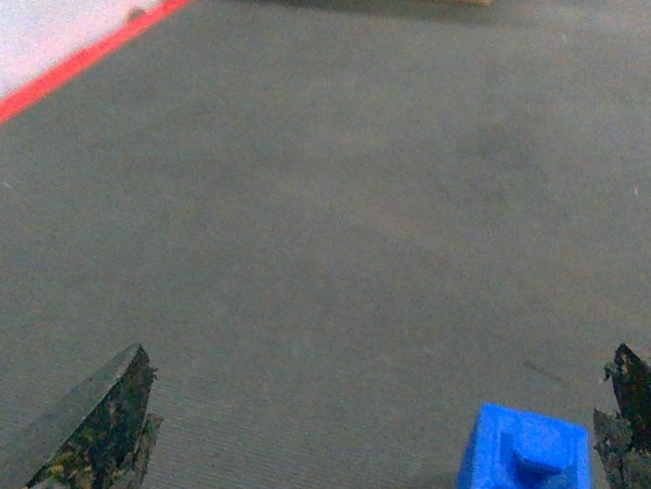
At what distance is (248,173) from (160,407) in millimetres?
254

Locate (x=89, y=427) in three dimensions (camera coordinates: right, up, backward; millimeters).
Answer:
(-34, -26, -78)

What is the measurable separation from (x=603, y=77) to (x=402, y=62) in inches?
10.26

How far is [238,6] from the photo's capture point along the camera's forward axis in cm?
90.6

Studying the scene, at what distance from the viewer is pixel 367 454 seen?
0.963 ft

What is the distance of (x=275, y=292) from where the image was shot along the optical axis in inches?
15.37

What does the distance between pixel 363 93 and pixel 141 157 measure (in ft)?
0.888

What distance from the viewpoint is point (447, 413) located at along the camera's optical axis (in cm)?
31.2

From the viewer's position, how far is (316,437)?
0.990 ft

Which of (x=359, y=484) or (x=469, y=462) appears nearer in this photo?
(x=469, y=462)

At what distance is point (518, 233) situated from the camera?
0.443m

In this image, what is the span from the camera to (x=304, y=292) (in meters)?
0.390

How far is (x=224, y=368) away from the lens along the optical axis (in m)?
0.338

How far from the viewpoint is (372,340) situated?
0.354 meters

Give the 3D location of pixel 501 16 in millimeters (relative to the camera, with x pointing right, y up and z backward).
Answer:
(287, 373, -878)

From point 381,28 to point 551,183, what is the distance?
1.451 ft

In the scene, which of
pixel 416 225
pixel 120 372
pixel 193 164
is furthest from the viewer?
pixel 193 164

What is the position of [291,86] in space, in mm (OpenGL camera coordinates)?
(-41, 193, -664)

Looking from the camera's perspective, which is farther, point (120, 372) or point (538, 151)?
point (538, 151)

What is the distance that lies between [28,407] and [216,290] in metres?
0.135

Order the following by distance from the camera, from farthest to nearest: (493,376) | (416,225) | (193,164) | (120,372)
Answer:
1. (193,164)
2. (416,225)
3. (493,376)
4. (120,372)

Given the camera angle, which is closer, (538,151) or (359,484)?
(359,484)

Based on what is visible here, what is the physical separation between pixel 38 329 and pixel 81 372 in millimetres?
54
